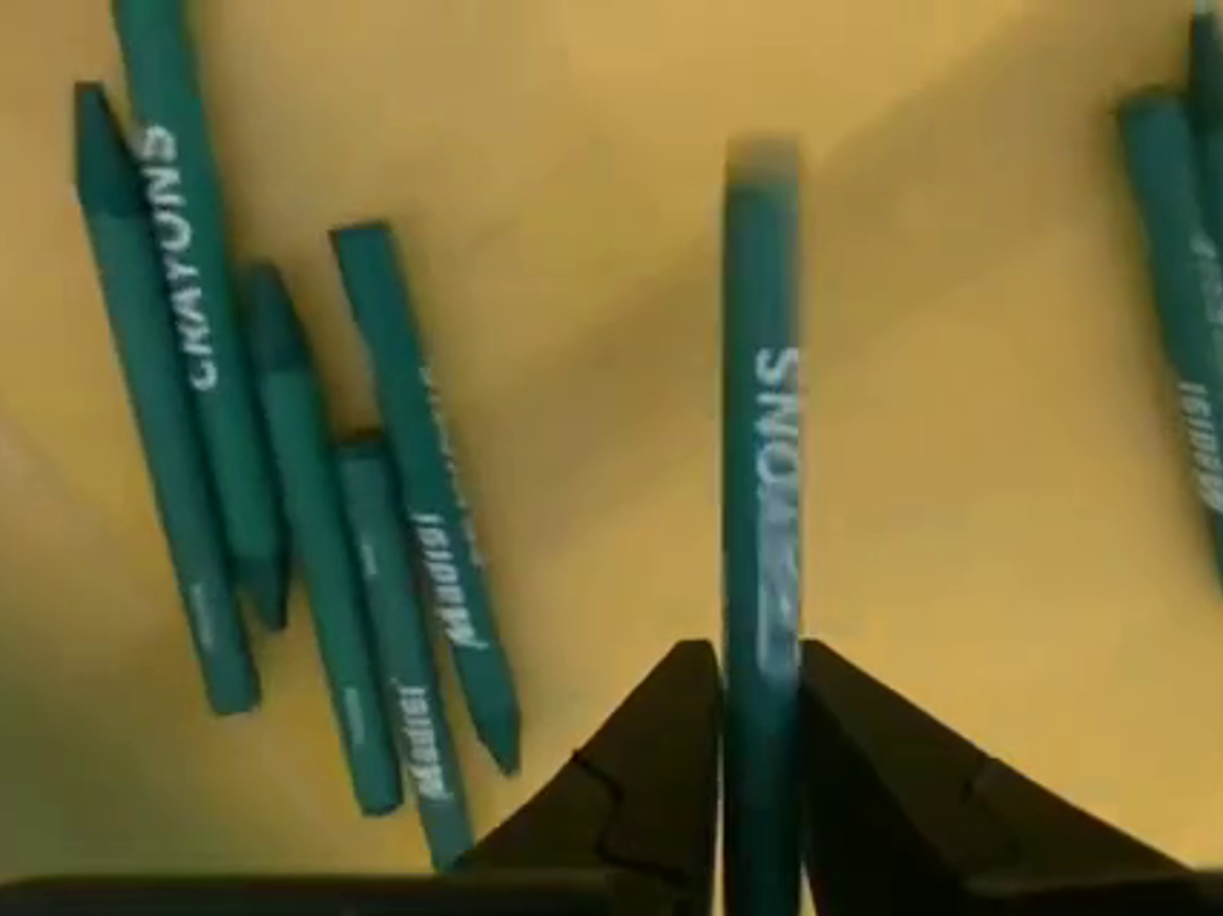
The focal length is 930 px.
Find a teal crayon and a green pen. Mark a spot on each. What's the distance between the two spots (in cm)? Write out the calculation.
Teal crayon: at (122, 234), depth ≈ 11.7 cm
Green pen: at (1218, 81), depth ≈ 12.2 cm
Offset across the image ≈ 14.4 cm
Depth offset = 12.2 − 11.7 = 0.5 cm
Straight-line distance = √(offset across the image² + depth offset²) = √(14.4² + 0.5²) = 14.4 cm
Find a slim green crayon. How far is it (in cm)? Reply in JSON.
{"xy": [368, 486], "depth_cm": 13.5}
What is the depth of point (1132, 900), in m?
0.041
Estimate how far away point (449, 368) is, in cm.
13.5
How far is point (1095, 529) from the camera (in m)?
0.156
